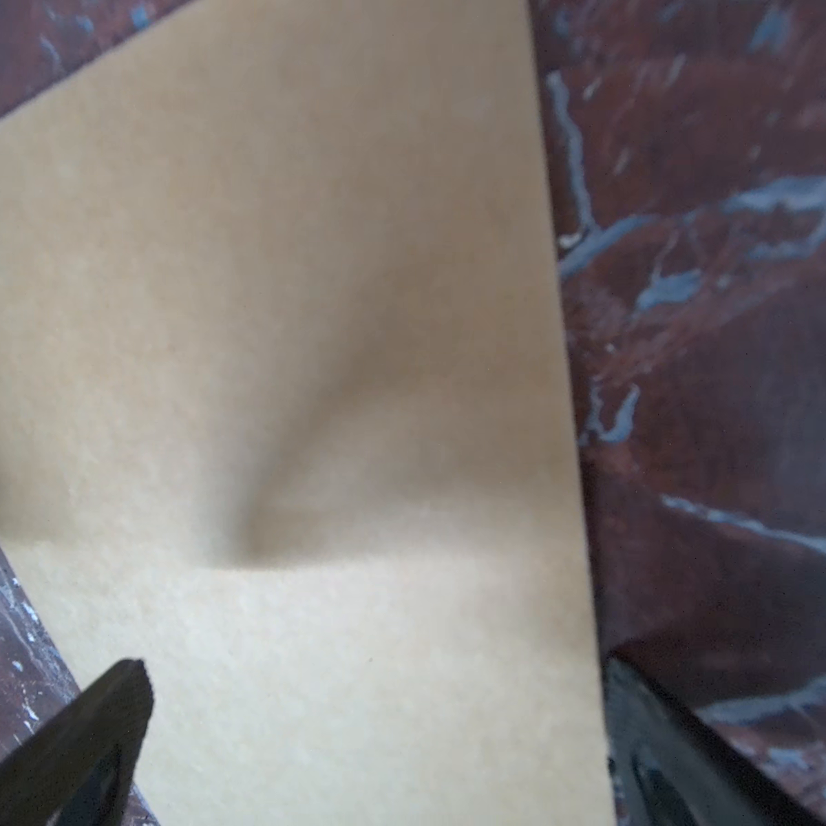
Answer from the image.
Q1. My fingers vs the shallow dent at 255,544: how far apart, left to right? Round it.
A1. Around 3 cm to the left.

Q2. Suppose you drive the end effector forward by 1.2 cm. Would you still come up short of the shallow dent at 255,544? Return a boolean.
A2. True

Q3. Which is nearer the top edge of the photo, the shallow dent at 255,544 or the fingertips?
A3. The shallow dent at 255,544 is nearer the top of the photo than the fingertips.

